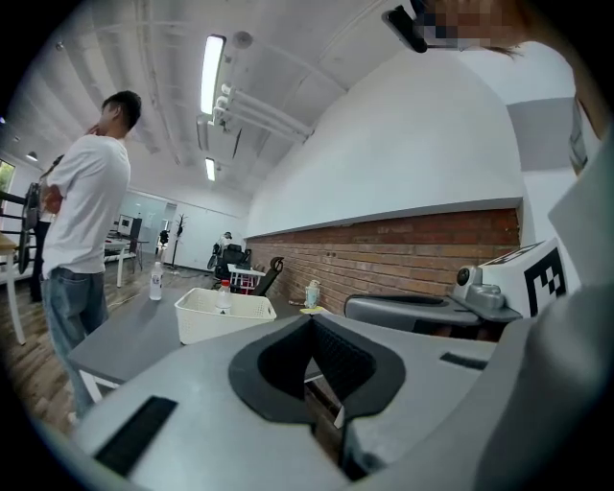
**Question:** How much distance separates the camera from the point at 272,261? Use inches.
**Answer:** 65.8 inches

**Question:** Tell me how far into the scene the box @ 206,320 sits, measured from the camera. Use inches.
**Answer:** 14.9 inches

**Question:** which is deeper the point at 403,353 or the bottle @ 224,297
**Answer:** the bottle @ 224,297

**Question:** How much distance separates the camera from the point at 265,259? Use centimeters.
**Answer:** 258.9 centimeters

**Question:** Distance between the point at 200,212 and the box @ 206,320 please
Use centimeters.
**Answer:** 518.2 centimeters

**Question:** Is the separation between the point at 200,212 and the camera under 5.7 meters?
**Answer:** yes

